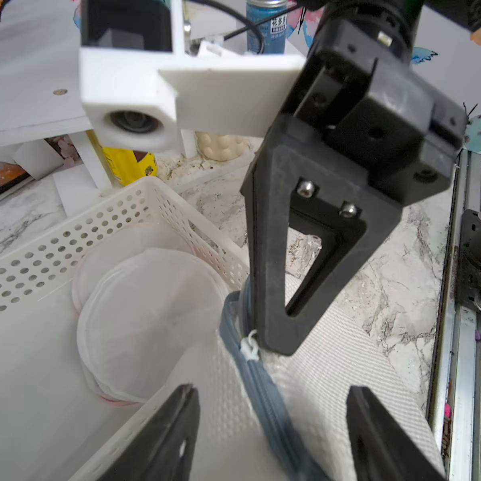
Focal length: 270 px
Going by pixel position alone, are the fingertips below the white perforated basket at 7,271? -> Yes.
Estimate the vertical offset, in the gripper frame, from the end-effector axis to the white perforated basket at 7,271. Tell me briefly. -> It's 3.1 inches down in the gripper's frame.
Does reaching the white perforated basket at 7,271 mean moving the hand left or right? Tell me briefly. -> Left, as far as I can tell.
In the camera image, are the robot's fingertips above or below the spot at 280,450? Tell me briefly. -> The robot's fingertips appear above the spot at 280,450 in the camera image.
